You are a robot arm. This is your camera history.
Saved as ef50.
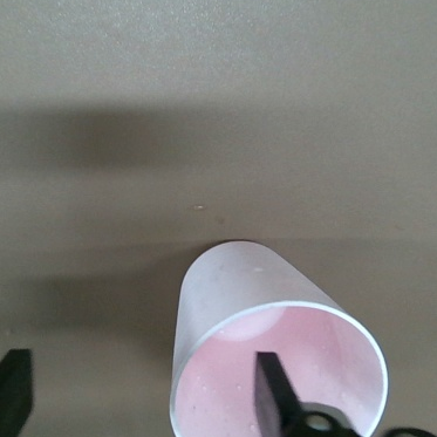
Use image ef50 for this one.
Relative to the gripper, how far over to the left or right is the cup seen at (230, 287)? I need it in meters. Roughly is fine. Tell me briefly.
About 0.03 m right.
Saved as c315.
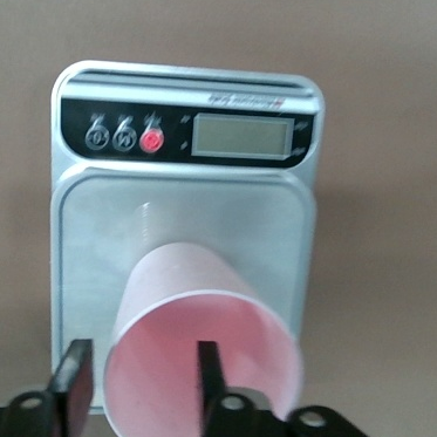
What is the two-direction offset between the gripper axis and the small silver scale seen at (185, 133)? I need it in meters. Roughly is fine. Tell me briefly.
Shift it 0.02 m right and 0.09 m up.
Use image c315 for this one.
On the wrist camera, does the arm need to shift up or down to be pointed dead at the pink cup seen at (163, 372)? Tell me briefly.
It has to go down to point at the pink cup seen at (163, 372).
